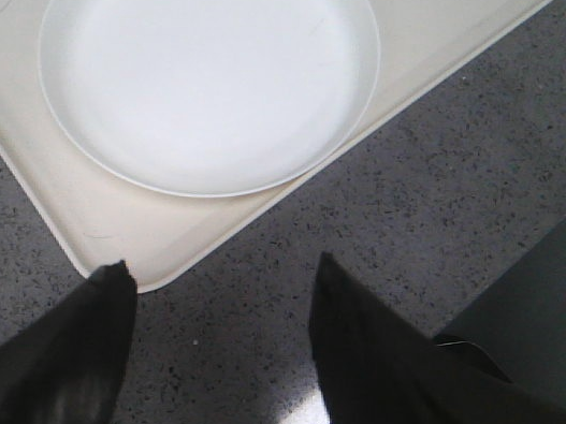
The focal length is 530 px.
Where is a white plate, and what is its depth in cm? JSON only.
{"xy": [206, 72], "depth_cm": 30.5}
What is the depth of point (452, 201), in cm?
28.0
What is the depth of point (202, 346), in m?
0.250
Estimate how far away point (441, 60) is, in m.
0.310
